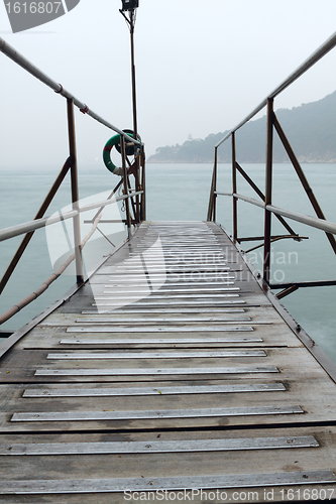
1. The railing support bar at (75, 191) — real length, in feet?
About 4 feet, I think.
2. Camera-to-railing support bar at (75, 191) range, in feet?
The camera is 11 feet from the railing support bar at (75, 191).
